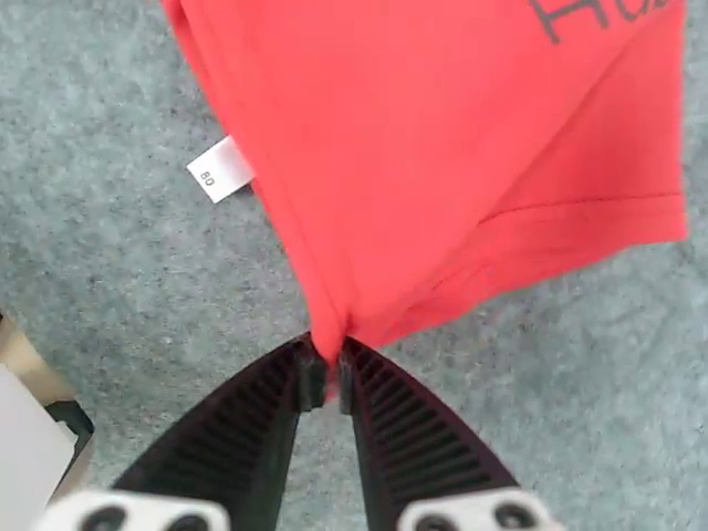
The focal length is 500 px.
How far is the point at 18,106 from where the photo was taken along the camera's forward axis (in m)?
0.150

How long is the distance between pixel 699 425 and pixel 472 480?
23.6 cm

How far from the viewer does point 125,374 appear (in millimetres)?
188

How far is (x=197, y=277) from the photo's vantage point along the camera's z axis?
0.590 ft

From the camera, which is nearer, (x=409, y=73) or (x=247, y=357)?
(x=409, y=73)

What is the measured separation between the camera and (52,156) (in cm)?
15.7

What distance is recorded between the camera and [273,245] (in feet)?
0.593

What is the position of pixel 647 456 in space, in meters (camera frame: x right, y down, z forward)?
(0.151, 0.099, 0.254)

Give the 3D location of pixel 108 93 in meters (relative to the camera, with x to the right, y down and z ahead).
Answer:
(-0.073, -0.051, 0.154)

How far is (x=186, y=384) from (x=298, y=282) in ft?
0.193

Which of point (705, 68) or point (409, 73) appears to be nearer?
point (409, 73)

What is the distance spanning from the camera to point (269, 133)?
0.478 feet

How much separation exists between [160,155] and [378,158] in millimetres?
71

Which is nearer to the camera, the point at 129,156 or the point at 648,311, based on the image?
the point at 129,156

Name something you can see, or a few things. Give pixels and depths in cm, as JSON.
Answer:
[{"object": "small white tag", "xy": [216, 168], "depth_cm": 16.8}, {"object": "red shirt", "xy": [443, 145], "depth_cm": 15.1}]

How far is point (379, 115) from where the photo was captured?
0.481 ft

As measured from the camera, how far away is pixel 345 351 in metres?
0.128

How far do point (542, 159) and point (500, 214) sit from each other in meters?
0.021
